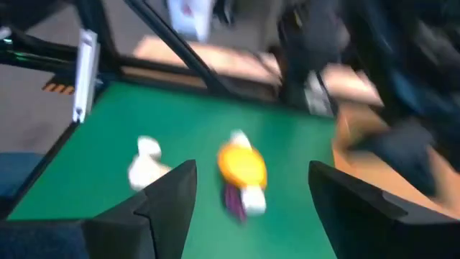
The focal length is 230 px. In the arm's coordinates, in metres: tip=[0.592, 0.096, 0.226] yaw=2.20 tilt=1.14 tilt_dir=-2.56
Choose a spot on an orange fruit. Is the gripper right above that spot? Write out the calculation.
Orange fruit: pixel (241, 165)
Where the gripper would land: below the picture
Offset right in the picture ≈ 0.022 m
Offset up in the picture ≈ 0.122 m
Picture right, in the arm's axes = (cos(yaw), sin(yaw)) = (cos(2.20), sin(2.20)) = (-0.589, 0.808)
Picture up, in the arm's axes = (-sin(yaw), cos(yaw)) = (-0.808, -0.589)
Move = offset right * picture right + offset up * picture up = 0.022 * (-0.589, 0.808) + 0.122 * (-0.808, -0.589) = (-0.112, -0.054) m
Target = tip + move = (0.592, 0.096) + (-0.112, -0.054) = (0.480, 0.042) m
Distance to move = sqrt((-0.112)^2 + (-0.054)^2) = 0.124 m
Lined up (within 0.02 m)? 0.124 >= 0.02, so no
